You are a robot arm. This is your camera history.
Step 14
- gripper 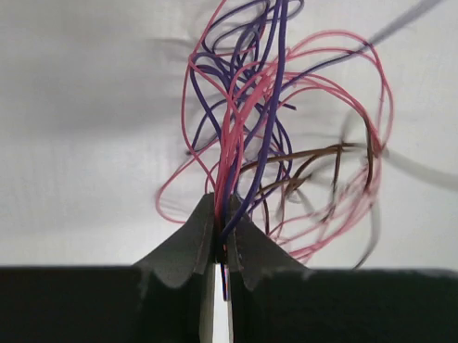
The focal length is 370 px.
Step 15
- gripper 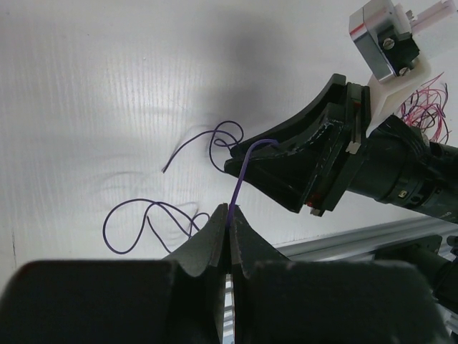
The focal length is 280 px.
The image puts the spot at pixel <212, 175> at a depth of 310 mm.
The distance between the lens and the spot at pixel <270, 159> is 227 mm.
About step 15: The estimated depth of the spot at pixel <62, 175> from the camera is 251 mm.
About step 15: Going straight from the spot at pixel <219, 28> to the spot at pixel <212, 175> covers 147 mm.
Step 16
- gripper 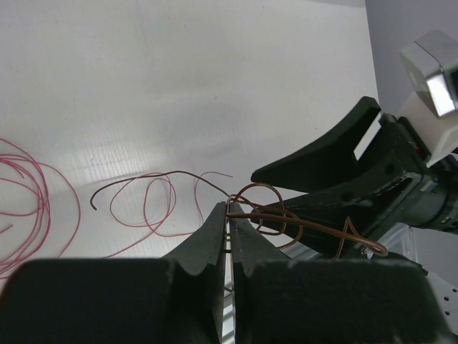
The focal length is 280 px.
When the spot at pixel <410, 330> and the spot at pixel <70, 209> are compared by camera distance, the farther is the spot at pixel <70, 209>.
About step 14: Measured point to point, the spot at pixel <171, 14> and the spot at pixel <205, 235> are 118 mm apart.
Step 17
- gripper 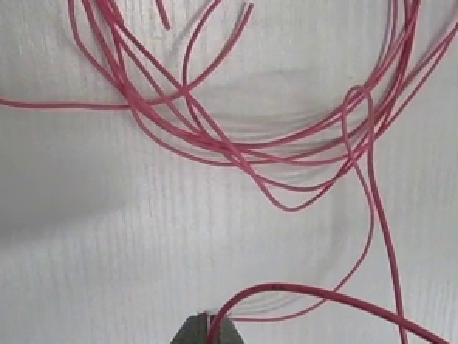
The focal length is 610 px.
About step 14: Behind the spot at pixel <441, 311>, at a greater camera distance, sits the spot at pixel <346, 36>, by 168 mm.
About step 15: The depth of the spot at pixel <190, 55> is 263 mm.
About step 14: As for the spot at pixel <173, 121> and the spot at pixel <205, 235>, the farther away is the spot at pixel <173, 121>.
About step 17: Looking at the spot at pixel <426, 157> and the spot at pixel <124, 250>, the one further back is the spot at pixel <426, 157>.
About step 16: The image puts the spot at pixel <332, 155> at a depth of 230 mm.
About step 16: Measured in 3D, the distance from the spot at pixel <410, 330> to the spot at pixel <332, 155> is 216 mm.
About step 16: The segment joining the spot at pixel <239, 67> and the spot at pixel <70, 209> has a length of 300 mm.
